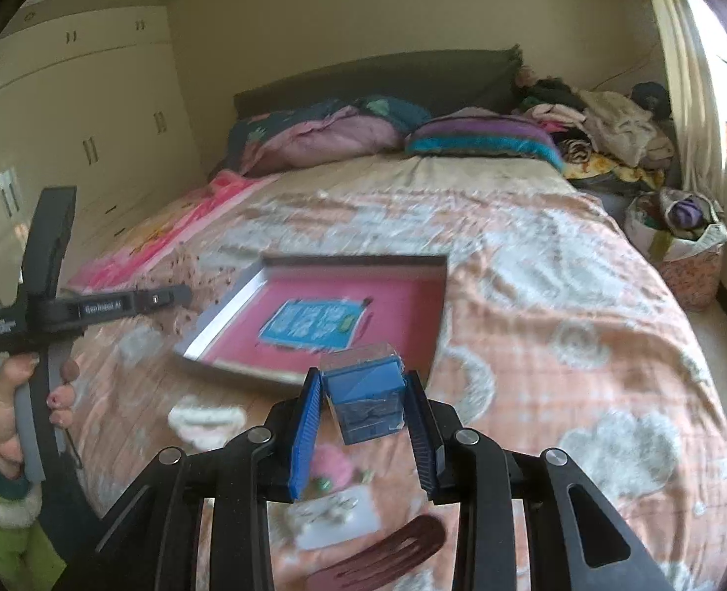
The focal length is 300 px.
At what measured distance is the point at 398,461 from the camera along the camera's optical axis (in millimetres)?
215

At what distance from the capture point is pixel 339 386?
11.2 centimetres

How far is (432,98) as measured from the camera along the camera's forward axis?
162.9 cm

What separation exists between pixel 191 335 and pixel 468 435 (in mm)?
373

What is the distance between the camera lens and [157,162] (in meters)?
2.074

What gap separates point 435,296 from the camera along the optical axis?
1.231 feet

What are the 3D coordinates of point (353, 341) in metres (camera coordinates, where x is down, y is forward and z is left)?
(0.051, 0.333, 0.011)

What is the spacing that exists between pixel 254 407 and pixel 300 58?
252.6 centimetres

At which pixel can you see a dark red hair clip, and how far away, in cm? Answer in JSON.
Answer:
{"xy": [380, 562], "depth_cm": 14.7}

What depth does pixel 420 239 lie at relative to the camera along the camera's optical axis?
1.725 ft

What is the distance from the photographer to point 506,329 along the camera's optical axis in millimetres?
301

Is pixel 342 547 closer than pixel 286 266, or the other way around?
pixel 342 547

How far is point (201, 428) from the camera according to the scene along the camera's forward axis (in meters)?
0.233

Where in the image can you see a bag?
[686, 256]

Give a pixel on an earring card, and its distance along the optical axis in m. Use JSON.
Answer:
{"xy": [336, 518], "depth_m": 0.176}

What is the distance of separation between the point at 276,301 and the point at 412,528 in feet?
1.145

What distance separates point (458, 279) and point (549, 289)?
5.06 inches

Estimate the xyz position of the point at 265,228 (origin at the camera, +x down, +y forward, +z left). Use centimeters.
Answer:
(-16.2, 69.2, 23.5)

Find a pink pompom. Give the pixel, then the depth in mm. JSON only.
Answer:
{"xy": [333, 466], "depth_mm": 199}

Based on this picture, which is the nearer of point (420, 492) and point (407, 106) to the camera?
point (420, 492)

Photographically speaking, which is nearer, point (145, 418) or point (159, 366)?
point (145, 418)

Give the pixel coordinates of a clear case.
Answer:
[365, 399]

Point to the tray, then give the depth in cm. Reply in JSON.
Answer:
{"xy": [227, 315], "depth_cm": 41.2}
